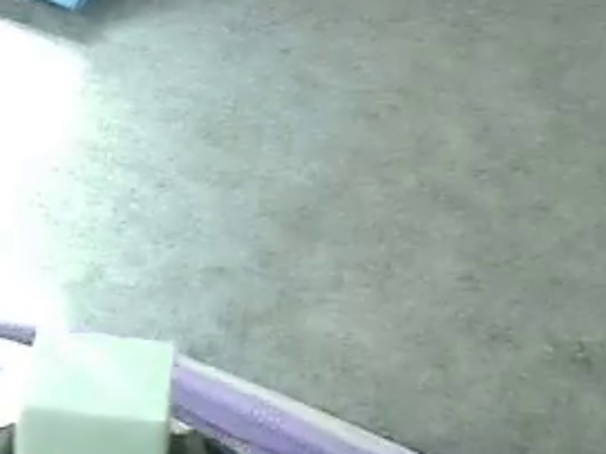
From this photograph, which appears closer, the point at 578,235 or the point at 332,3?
the point at 578,235

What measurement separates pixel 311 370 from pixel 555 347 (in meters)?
0.095

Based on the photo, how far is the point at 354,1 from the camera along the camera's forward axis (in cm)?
54.8

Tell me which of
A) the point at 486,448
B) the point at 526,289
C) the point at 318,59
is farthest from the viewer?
the point at 318,59

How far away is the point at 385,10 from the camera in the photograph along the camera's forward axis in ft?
1.769

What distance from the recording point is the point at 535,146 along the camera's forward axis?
47.1cm

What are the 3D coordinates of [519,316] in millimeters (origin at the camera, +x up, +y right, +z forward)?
(-36, 86, 418)

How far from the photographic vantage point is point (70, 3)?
552mm

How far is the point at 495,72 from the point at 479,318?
0.450ft

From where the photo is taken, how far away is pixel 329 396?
16.08 inches

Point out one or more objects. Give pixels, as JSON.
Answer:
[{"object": "pouch", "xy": [289, 430]}]

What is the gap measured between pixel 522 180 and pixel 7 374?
0.795 ft

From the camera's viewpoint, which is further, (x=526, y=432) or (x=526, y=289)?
(x=526, y=289)

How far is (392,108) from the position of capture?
19.60 inches

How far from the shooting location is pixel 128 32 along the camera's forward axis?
0.564 metres

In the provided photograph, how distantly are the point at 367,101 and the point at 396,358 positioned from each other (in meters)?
0.145

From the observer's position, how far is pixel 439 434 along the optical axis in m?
0.392

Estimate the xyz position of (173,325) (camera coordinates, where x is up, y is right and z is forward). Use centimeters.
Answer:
(-4.3, -5.7, 44.0)
